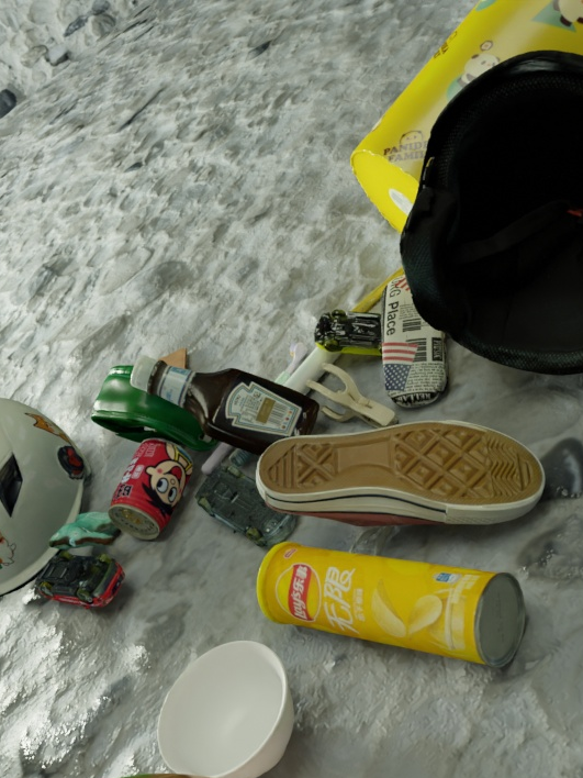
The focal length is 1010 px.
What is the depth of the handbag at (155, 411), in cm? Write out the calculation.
Opposite edges: (110, 369), (211, 449)
True size parallel to the image plane ≈ 14.6 cm
Apparent size = √((211 - 110)² + (449 - 369)²) = 129 px
Depth = focal length · true size / apparent size = 1010 · 14.6 / 129 = 114.3 cm
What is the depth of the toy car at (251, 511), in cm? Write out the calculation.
Opposite edges: (205, 476), (290, 536)
True size parallel to the image plane ≈ 10.4 cm
Apparent size = √((290 - 205)² + (536 - 476)²) = 104 px
Depth = focal length · true size / apparent size = 1010 · 10.4 / 104 = 101.0 cm
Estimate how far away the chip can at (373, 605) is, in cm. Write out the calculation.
Opposite edges: (258, 571), (526, 625)
True size parallel to the image plane ≈ 21.7 cm
Apparent size = √((526 - 258)² + (625 - 571)²) = 273 px
Depth = focal length · true size / apparent size = 1010 · 21.7 / 273 = 80.3 cm
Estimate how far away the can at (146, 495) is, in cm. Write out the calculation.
Opposite edges: (175, 444), (127, 534)
True size parallel to the image plane ≈ 11.0 cm
Apparent size = √((175 - 127)² + (534 - 444)²) = 102 px
Depth = focal length · true size / apparent size = 1010 · 11.0 / 102 = 108.9 cm
